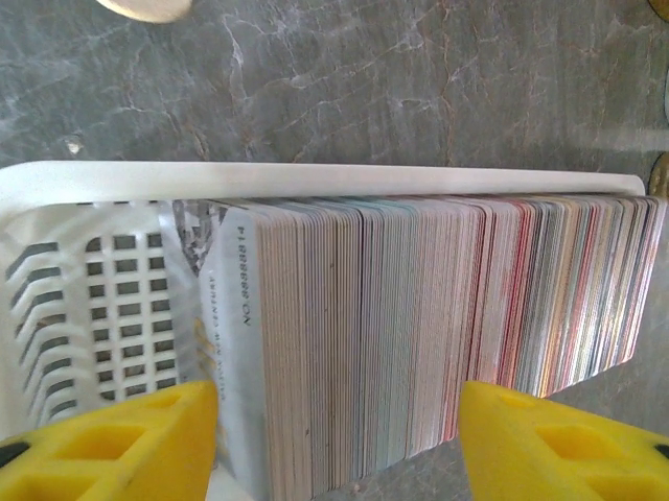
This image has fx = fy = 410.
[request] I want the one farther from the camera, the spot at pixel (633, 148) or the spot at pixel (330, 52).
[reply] spot at pixel (633, 148)
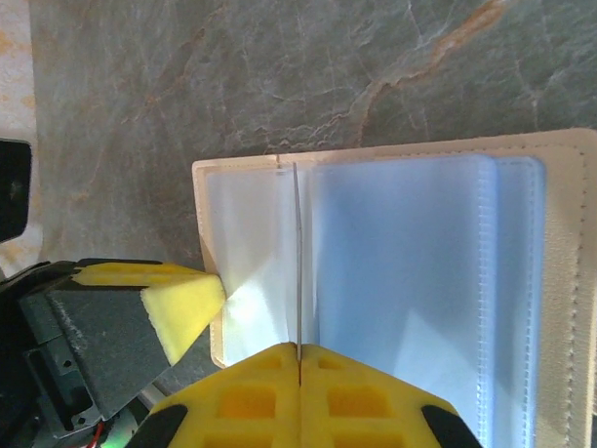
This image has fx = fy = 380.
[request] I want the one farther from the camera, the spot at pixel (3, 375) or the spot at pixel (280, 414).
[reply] spot at pixel (3, 375)
